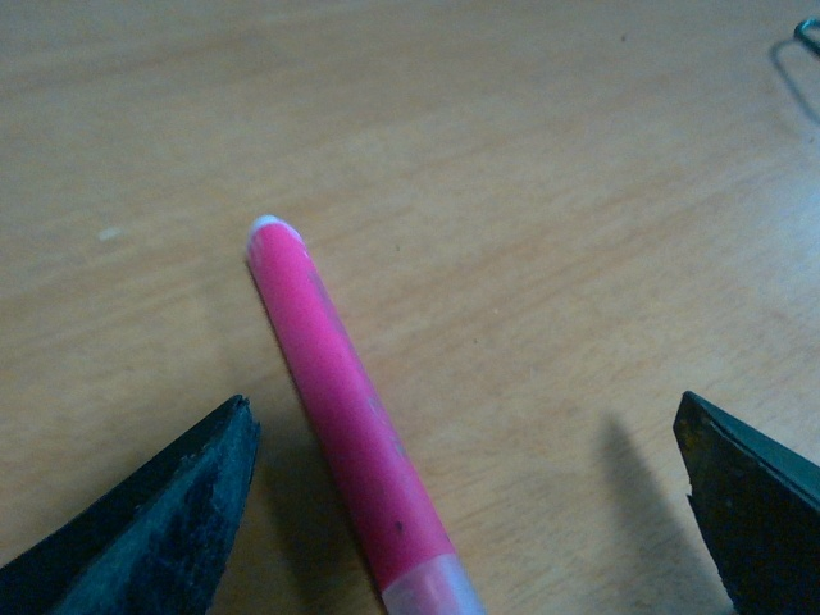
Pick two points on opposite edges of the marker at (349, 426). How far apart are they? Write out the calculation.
True size ≈ 1.5 cm
Edge pixels: (319, 441), (383, 410)
Apparent size = sqrt((383 - 319)^2 + (441 - 410)^2) = 71 px
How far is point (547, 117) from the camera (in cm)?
20.2
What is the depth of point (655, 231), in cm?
16.3
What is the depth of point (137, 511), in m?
0.07
